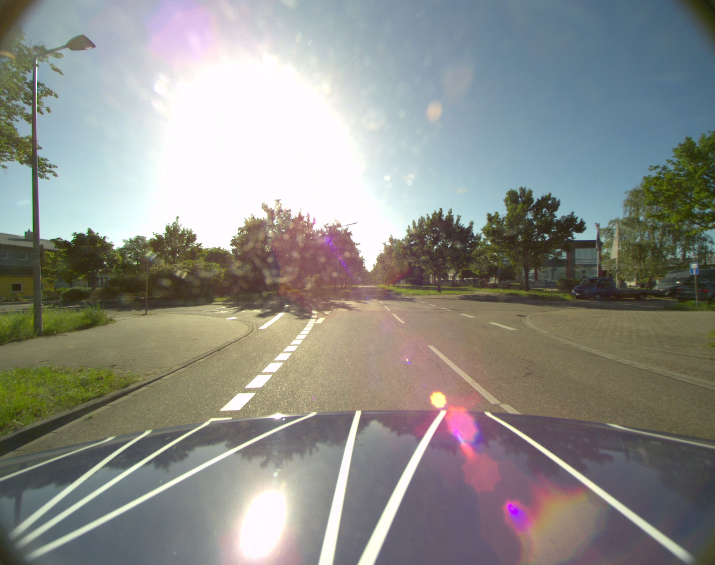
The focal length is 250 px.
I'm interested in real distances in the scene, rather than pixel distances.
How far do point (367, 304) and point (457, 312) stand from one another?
295 inches

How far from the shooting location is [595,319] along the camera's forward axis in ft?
35.9

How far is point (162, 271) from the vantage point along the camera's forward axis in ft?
71.8

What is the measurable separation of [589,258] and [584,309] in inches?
1660

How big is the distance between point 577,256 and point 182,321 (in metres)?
61.2

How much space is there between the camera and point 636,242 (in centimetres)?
2908

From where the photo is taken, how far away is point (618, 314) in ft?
43.8

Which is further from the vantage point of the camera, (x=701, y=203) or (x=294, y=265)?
(x=294, y=265)

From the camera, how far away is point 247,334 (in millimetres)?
8840

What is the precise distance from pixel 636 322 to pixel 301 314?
14.6m

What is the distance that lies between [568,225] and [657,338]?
79.3 feet

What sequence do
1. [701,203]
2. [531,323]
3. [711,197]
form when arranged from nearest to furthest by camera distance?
[531,323]
[711,197]
[701,203]

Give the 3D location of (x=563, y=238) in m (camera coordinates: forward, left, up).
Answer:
(25.80, -21.01, 4.82)

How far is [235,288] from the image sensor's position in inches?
1183

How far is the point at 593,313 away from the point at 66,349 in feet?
69.8

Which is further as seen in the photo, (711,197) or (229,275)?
(229,275)

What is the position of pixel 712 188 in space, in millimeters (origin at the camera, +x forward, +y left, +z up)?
(12566, -17672, 4820)

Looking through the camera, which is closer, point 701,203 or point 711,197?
point 711,197

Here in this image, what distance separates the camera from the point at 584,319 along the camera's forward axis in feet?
37.0

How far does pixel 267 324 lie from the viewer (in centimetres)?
1081

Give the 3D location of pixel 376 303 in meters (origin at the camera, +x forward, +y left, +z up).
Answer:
(20.60, -1.42, -1.48)

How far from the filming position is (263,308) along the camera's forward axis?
57.5 feet

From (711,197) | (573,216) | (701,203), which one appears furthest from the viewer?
(573,216)
